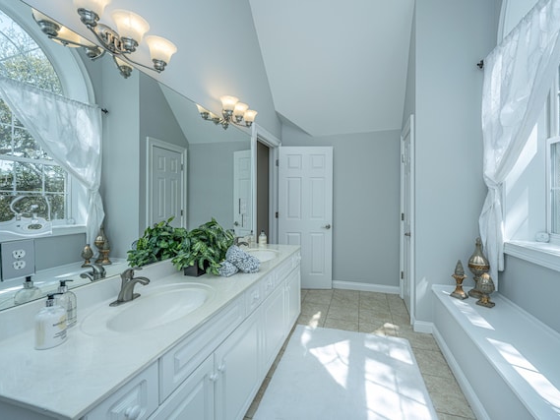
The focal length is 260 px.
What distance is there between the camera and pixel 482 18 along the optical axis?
2.16m

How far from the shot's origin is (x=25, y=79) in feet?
3.06

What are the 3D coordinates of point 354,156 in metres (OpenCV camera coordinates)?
(1.05, -0.74, 3.55)

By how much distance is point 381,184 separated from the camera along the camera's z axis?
3.43 meters

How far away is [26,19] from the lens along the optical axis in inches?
39.2

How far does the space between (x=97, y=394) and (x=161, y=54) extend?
5.17 feet

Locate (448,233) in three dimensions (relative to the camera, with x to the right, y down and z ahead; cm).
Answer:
(152, 21, 227)

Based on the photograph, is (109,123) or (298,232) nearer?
(109,123)

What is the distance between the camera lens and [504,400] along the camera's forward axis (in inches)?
46.5

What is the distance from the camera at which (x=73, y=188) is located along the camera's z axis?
1.09 metres

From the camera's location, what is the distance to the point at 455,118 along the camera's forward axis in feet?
7.31

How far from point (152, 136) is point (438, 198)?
2312 mm

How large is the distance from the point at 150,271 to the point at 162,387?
0.73 m

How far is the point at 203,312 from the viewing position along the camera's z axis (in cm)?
105

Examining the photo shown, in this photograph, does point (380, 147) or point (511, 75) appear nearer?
point (511, 75)

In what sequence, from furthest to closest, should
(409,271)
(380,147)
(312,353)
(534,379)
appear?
1. (380,147)
2. (409,271)
3. (312,353)
4. (534,379)

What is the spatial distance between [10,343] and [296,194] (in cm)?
304

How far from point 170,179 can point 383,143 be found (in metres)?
2.82

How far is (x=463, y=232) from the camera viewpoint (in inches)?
87.9

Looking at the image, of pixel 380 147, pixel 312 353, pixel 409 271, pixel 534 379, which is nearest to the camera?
pixel 534 379

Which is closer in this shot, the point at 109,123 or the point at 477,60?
the point at 109,123

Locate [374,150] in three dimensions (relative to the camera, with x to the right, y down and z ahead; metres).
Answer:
(1.29, -0.81, 3.46)

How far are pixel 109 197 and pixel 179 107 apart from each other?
0.79 meters
